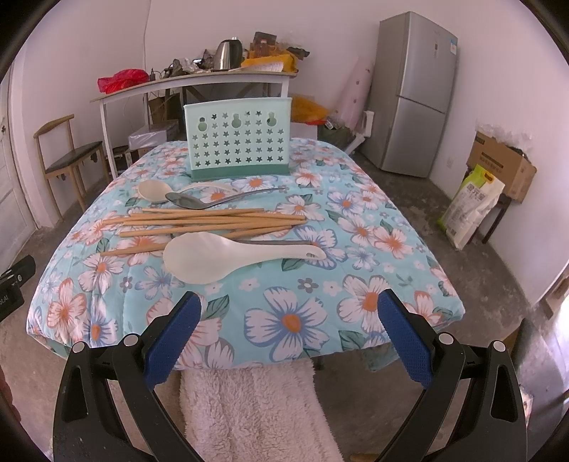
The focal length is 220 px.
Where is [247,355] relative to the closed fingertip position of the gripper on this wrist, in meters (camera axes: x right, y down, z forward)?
(-0.034, 0.055, 0.015)

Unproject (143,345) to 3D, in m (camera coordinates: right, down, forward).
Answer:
(-0.053, 0.040, 0.058)

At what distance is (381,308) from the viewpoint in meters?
0.100

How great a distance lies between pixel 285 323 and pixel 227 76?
1.026 meters

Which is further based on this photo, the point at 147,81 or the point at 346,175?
the point at 147,81

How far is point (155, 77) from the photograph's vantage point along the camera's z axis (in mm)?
1082

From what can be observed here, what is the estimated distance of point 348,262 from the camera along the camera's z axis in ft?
0.755

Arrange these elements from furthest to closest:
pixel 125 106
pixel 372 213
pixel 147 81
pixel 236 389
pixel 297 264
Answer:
pixel 125 106 → pixel 147 81 → pixel 372 213 → pixel 297 264 → pixel 236 389

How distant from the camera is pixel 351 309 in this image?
18.2cm

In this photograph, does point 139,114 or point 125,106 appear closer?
point 125,106

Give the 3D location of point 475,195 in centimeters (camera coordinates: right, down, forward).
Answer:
(109.4, -22.7, 93.6)

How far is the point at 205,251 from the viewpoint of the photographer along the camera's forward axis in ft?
0.698

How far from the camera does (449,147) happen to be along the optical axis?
1578 mm

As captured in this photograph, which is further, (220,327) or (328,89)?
(328,89)

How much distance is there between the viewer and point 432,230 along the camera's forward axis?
3.896 feet

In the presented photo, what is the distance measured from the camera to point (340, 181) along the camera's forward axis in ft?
1.313

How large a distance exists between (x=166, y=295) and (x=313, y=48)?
2329 mm

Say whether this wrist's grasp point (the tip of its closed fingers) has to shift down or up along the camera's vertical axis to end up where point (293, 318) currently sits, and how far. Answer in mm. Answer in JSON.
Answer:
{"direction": "down", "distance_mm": 33}

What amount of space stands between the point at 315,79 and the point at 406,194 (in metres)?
1.408

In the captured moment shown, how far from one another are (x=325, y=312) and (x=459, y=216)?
131.8 cm

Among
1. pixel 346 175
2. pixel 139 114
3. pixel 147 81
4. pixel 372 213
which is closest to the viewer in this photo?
pixel 372 213

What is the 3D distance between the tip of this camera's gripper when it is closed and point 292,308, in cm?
5.3

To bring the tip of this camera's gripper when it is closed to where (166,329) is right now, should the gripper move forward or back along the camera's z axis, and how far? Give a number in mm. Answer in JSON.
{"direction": "back", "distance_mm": 61}

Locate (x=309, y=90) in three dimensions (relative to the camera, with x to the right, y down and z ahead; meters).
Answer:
(0.189, -1.435, 1.843)

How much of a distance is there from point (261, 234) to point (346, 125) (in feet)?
6.642

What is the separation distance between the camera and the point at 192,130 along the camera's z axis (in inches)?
12.25

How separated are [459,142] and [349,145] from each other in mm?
1120
